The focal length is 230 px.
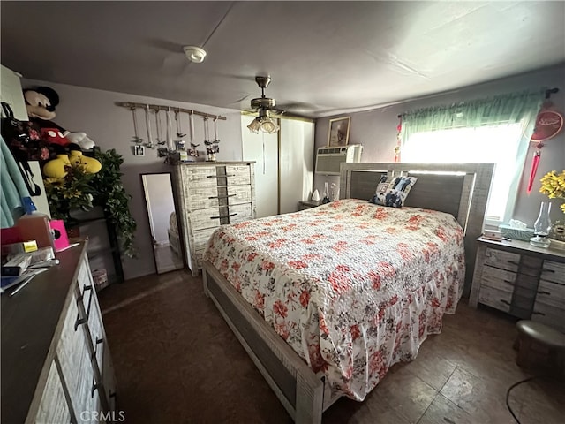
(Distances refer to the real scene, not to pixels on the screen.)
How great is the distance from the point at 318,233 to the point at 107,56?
210cm

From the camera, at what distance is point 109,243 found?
2.69 metres

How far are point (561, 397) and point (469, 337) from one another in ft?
1.67

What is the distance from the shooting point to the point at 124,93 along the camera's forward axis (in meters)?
2.53

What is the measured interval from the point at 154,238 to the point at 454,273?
3348 mm

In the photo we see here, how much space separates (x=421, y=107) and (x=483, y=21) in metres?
1.62

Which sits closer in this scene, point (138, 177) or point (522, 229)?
point (522, 229)

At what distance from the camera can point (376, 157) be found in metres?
3.29

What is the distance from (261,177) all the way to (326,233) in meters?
2.08

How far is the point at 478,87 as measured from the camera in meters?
2.30

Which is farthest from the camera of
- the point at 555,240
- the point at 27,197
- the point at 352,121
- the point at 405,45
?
the point at 352,121

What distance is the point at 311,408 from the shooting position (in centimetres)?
112

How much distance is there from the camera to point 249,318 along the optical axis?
1.56 metres

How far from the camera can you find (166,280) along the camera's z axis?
284 cm

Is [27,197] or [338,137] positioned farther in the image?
[338,137]

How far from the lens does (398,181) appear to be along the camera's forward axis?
267 centimetres

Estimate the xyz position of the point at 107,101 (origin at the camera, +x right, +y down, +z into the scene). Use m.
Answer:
(-1.91, -1.21, 2.46)

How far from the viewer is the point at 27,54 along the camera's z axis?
1574mm

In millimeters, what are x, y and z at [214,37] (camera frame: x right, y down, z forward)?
(-419, -1068, 1386)

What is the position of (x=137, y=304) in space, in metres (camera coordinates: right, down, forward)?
(-1.51, 0.96, 2.36)

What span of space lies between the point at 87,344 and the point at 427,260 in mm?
2108

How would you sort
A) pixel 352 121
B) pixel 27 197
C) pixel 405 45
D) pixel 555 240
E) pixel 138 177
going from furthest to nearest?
1. pixel 352 121
2. pixel 138 177
3. pixel 555 240
4. pixel 405 45
5. pixel 27 197

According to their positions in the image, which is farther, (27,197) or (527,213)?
(527,213)
